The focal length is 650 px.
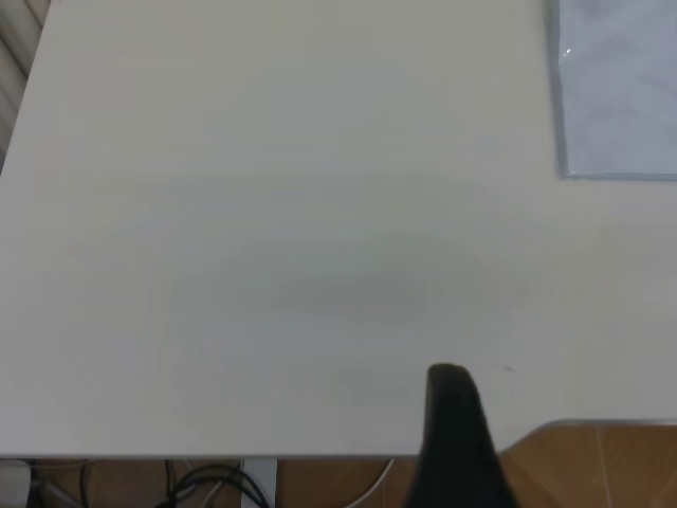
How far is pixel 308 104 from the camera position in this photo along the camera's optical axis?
57.1 cm

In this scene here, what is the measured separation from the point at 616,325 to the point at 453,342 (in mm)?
116

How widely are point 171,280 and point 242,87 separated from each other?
0.642 feet

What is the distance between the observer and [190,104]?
57.5 cm

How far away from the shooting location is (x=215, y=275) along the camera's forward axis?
1.628 ft

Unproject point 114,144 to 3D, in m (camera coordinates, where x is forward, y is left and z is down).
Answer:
(0.559, 0.198, -0.101)

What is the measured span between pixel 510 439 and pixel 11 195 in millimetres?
435

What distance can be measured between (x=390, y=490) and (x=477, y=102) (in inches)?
29.82

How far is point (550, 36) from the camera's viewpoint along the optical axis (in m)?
0.599

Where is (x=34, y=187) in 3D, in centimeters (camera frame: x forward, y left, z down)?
(54.2, 25.8, -6.1)

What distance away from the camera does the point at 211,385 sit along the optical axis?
45.2 cm

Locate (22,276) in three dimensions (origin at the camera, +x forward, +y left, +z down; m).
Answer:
(0.501, 0.247, 0.012)

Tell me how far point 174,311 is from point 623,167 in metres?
0.373

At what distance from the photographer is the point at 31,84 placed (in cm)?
59.2

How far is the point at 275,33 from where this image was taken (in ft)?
1.993

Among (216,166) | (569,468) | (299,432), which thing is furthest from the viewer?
(569,468)

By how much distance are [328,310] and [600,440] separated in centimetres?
85.6

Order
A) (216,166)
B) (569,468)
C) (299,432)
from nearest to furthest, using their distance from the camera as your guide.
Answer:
1. (299,432)
2. (216,166)
3. (569,468)

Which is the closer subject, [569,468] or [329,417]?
[329,417]

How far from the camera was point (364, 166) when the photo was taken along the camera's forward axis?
0.541 m

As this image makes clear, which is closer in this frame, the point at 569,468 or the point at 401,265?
the point at 401,265

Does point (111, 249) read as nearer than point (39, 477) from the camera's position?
Yes

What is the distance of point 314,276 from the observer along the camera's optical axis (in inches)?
19.41
